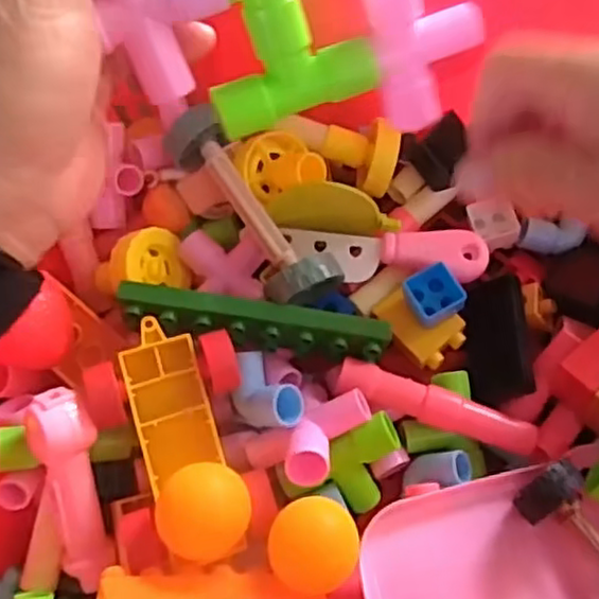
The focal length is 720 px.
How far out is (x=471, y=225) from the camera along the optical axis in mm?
390

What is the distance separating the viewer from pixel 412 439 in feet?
1.17

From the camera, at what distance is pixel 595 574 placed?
1.051 ft

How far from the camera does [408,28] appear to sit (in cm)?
24.0

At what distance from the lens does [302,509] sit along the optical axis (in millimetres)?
303

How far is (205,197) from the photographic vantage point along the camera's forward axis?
387 mm

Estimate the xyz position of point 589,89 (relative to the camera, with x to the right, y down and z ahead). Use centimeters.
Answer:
(8.7, -6.3, 20.6)

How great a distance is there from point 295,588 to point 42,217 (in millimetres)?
176

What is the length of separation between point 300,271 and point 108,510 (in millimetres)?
136

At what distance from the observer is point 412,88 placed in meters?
0.26

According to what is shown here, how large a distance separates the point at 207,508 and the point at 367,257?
0.498 ft

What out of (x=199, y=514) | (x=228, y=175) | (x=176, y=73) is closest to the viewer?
(x=176, y=73)

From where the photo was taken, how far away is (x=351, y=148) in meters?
0.39

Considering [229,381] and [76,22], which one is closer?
[76,22]

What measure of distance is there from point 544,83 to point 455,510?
190mm

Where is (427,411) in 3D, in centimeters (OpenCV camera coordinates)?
(6.1, 5.3, 34.1)

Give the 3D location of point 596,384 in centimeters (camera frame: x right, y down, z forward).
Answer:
(13.1, 3.7, 31.4)

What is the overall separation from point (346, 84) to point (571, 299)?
0.593ft

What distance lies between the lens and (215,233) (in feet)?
1.29

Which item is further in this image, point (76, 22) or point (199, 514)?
point (199, 514)

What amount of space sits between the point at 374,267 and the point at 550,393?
0.11 metres

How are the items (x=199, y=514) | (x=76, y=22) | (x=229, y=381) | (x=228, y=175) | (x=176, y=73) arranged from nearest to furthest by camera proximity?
(x=76, y=22)
(x=176, y=73)
(x=199, y=514)
(x=229, y=381)
(x=228, y=175)

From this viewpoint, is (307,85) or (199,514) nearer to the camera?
(307,85)
